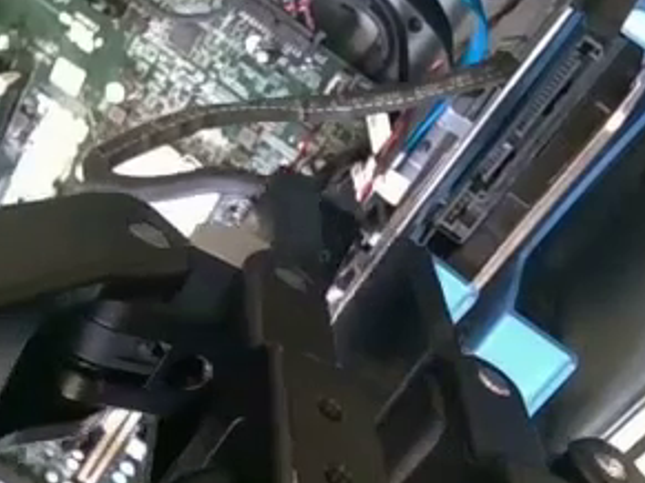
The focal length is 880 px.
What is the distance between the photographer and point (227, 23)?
1.120 ft

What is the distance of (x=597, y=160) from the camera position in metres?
0.21

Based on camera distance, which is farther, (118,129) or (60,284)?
(118,129)

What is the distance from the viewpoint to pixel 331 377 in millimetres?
97

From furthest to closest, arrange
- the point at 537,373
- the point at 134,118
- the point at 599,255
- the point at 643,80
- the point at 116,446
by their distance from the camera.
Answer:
1. the point at 116,446
2. the point at 134,118
3. the point at 599,255
4. the point at 537,373
5. the point at 643,80

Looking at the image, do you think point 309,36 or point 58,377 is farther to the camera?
point 309,36

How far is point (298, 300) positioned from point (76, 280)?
1.18 inches

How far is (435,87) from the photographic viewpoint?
8.42 inches

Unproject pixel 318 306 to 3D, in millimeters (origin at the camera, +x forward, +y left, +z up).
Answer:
(114, 1, -9)

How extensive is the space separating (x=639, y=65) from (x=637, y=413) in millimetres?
77

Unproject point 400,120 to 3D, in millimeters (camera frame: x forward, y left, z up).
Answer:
(276, -24, 37)

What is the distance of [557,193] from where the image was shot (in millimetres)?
199

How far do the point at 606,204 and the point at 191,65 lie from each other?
17.0 cm

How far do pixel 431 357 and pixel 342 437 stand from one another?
0.131 feet

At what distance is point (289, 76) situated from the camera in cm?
34.2

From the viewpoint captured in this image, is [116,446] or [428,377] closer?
[428,377]

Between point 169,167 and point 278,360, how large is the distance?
28.0 centimetres

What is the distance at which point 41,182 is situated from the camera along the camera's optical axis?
39.3 cm

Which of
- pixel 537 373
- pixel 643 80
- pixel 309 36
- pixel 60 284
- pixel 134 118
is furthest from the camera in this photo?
pixel 134 118

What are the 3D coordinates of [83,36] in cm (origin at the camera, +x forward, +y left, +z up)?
(36.2, 9.8, 8.4)

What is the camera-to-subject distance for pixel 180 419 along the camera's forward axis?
111 mm

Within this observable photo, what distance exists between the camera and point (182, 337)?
0.11 meters

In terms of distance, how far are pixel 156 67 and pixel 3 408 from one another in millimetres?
274
